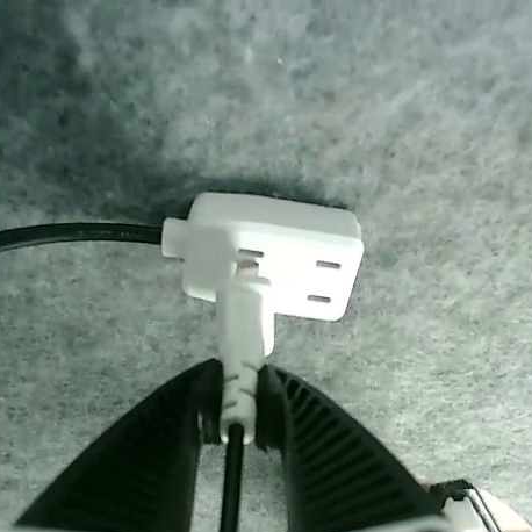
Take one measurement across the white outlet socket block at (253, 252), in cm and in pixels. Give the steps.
Actual size ~ 5.3 cm
Endpoints: (163, 238), (358, 269)
Size in pixels = sqrt((358 - 163)**2 + (269 - 238)**2) = 197 px
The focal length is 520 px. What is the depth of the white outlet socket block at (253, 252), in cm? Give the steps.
Distance from the camera = focal length * actual size / size in pixels = 520 * 5.3 / 197 = 14.0 cm
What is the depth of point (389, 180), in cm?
14.0
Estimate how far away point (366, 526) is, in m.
0.081
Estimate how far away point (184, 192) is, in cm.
13.7
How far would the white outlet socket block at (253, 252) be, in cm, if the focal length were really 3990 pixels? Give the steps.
Distance from the camera = focal length * actual size / size in pixels = 3990 * 5.3 / 197 = 107.3 cm
